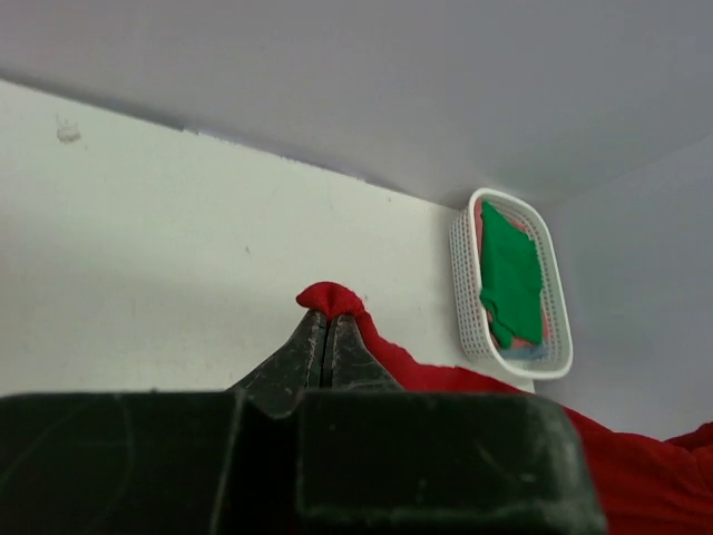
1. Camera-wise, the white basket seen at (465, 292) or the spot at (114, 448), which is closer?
The spot at (114, 448).
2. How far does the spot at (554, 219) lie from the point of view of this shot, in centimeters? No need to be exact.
About 94 cm.
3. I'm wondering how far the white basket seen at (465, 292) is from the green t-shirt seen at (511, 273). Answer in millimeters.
About 121 mm.
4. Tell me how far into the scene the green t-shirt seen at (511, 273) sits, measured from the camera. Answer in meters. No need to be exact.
About 0.84 m.
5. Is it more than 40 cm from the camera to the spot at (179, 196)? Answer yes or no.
Yes.
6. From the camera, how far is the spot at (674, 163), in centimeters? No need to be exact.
About 75 cm.
